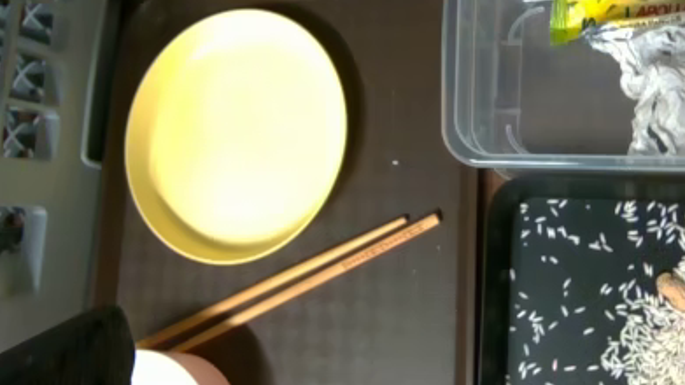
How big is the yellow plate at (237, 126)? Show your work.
True size ≈ 18.4 cm
Edge pixels: (236, 11), (236, 263)
Apparent size = 263 − 11 = 252 px
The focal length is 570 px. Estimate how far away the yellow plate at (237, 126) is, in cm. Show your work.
Depth = focal length × true size / apparent size = 570 × 18.4 / 252 = 41.6 cm
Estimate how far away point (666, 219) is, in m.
0.33
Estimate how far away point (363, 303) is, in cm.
38.0
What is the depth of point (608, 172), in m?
0.31
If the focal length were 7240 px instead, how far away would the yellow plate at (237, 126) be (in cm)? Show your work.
Depth = focal length × true size / apparent size = 7240 × 18.4 / 252 = 528.6 cm
